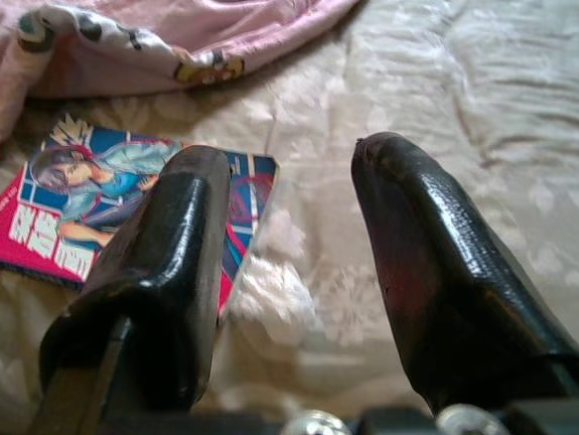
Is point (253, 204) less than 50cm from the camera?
Yes
